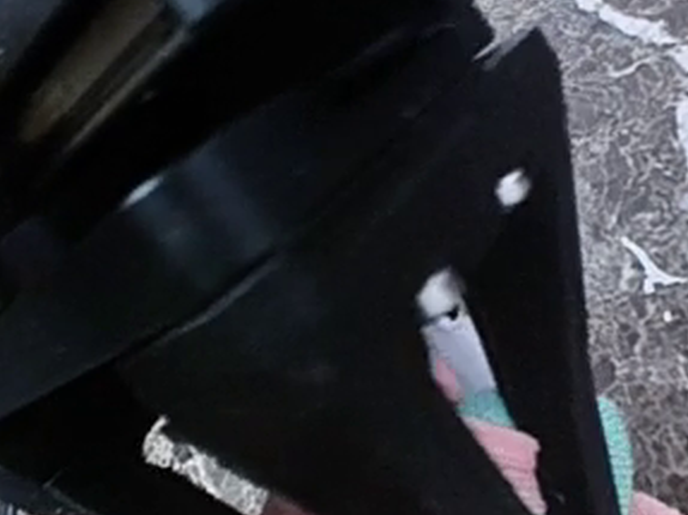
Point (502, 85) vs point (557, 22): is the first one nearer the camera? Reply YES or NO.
YES

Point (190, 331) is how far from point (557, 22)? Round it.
7 inches

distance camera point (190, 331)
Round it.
2 inches

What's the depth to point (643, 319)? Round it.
6 inches

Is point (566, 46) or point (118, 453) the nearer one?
Point (118, 453)

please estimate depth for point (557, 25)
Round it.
8 inches

